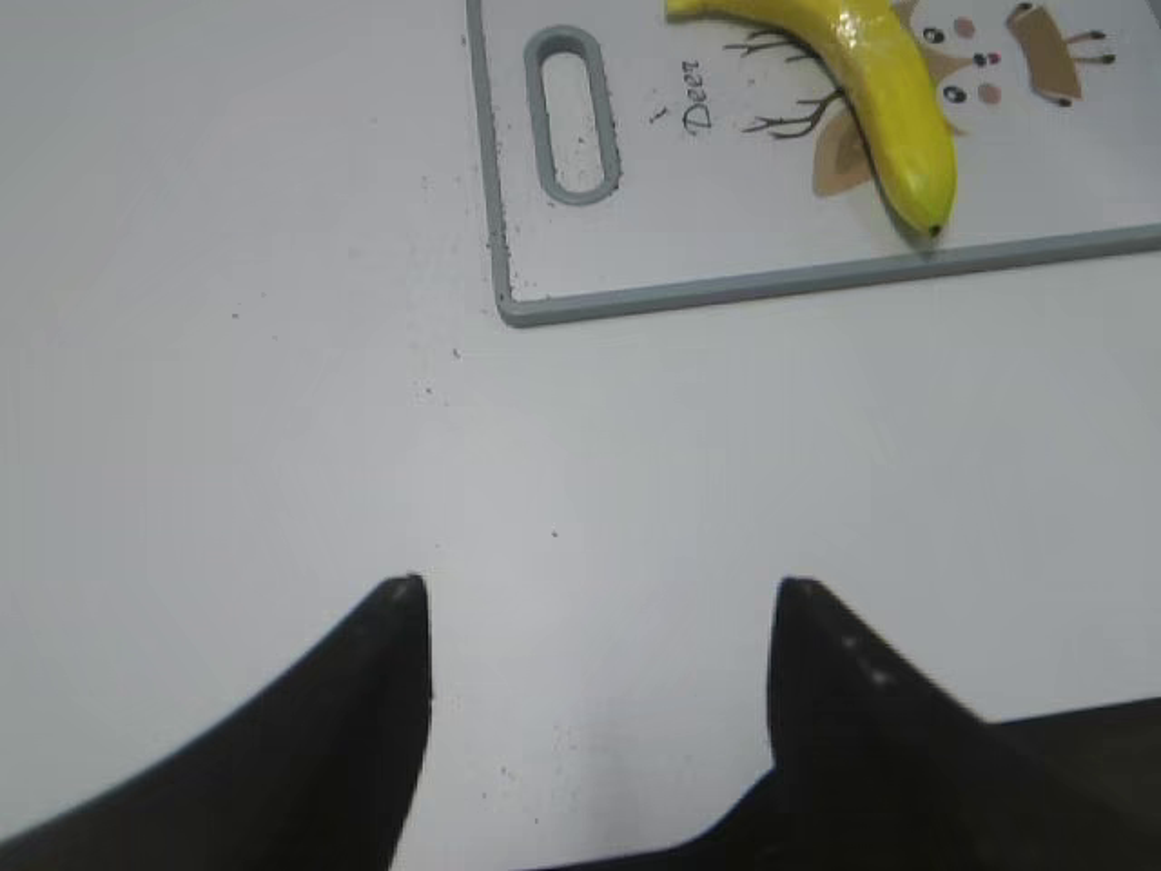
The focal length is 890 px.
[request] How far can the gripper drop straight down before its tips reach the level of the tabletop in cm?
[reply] 24.5 cm
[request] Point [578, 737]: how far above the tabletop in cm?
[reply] 0.0 cm
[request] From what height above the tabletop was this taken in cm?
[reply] 36.8 cm
